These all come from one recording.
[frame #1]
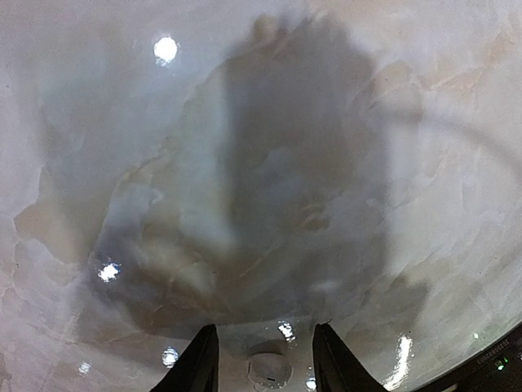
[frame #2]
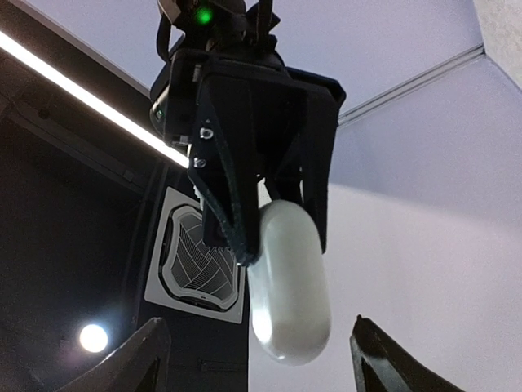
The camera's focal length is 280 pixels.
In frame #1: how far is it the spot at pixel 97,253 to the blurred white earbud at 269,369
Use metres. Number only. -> 0.077
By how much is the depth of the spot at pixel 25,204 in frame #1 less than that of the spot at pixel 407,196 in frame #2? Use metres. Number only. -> 0.569
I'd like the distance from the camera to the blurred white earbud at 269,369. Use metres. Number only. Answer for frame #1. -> 0.095
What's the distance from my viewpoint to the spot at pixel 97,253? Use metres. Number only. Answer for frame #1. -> 0.075
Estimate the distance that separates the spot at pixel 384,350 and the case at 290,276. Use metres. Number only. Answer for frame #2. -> 0.040
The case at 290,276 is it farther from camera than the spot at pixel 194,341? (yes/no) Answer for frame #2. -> No.
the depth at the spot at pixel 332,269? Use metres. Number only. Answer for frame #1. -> 0.086
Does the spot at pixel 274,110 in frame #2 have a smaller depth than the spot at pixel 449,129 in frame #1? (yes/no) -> No.
